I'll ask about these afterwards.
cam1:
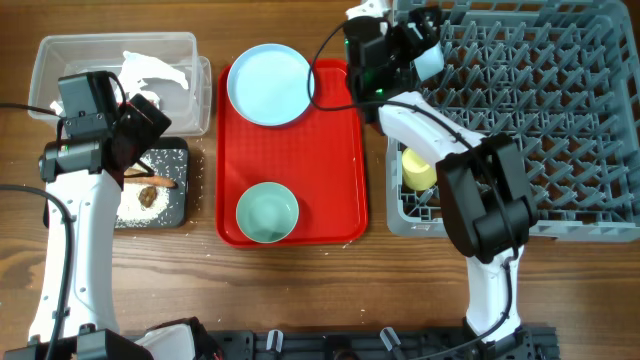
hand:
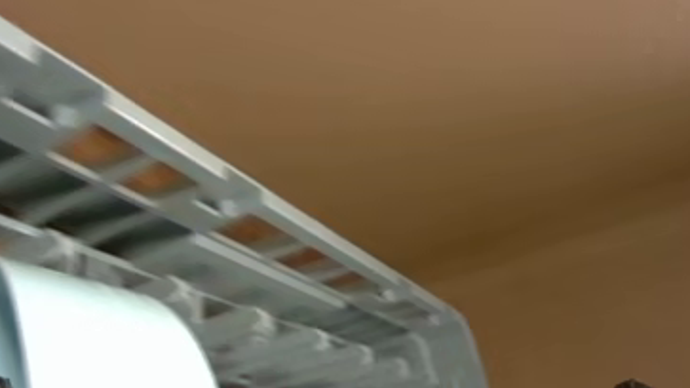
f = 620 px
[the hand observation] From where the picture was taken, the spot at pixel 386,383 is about 49.1 centimeters away.
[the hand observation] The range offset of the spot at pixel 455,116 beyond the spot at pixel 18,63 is 24.6 centimeters.
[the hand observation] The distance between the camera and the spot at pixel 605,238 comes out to 67.3 centimeters.
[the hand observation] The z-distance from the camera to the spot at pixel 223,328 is 33.3 centimeters.
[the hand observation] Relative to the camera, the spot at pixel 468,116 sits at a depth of 43.3 centimeters.
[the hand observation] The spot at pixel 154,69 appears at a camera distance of 32.1 centimeters.
